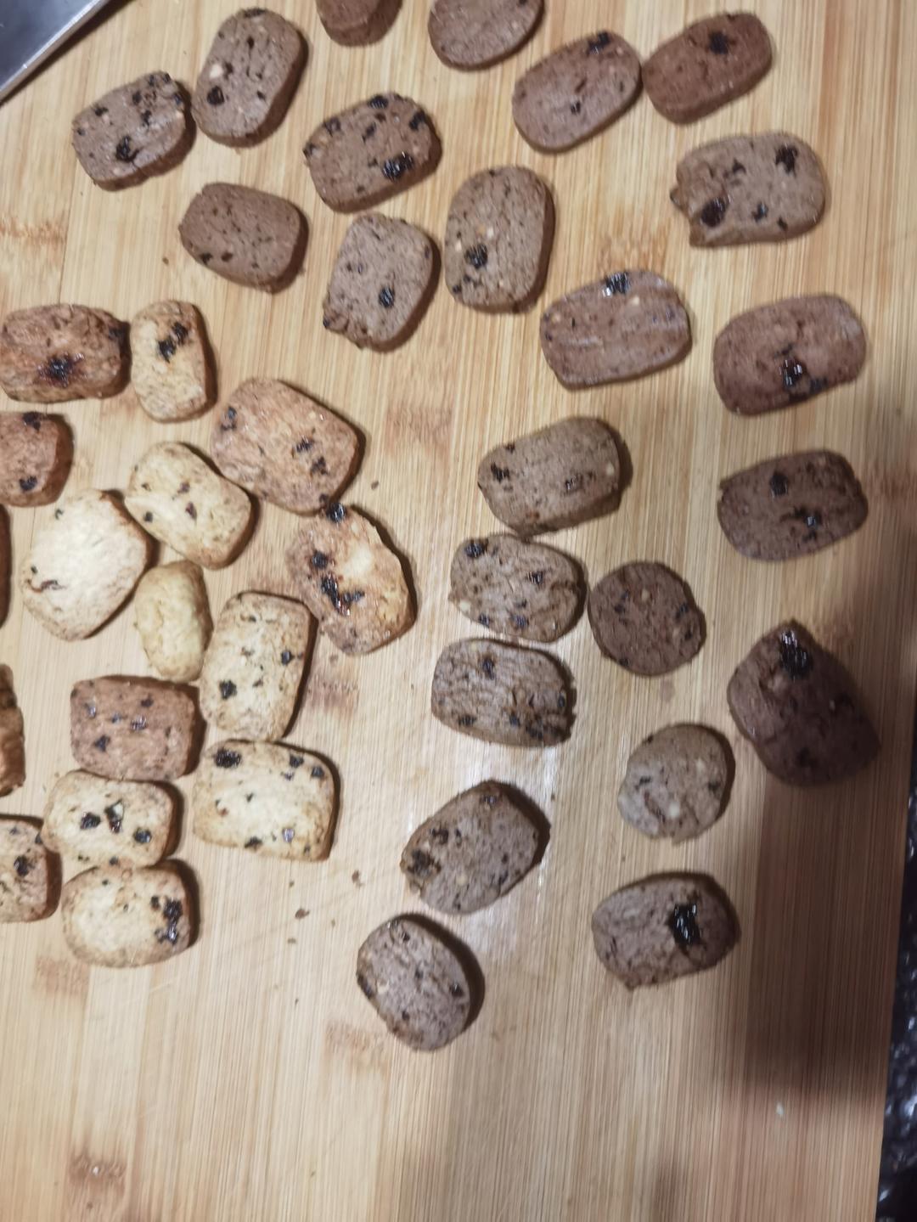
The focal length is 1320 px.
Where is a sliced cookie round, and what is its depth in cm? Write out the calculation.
Location: (615, 330)
Edge pixels: (541, 350), (685, 312)
Apparent size = √((685 − 541)² + (350 − 312)²) = 149 px
Physical size ≈ 4.4 cm
Depth = focal length × physical size ÷ apparent size = 1320 × 4.4 ÷ 149 = 39.0 cm
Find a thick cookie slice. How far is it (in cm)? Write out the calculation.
Location: (800, 709)
Edge pixels: (757, 643), (845, 776)
Apparent size = √((845 − 757)² + (776 − 643)²) = 159 px
Physical size ≈ 4.5 cm
Depth = focal length × physical size ÷ apparent size = 1320 × 4.5 ÷ 159 = 37.4 cm
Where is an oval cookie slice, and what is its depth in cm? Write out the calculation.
Location: (786, 353)
Edge pixels: (713, 380), (861, 325)
Apparent size = √((861 − 713)² + (380 − 325)²) = 158 px
Physical size ≈ 4.6 cm
Depth = focal length × physical size ÷ apparent size = 1320 × 4.6 ÷ 158 = 38.4 cm
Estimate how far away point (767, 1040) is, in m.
0.373
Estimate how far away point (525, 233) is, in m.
0.396
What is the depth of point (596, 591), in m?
0.390
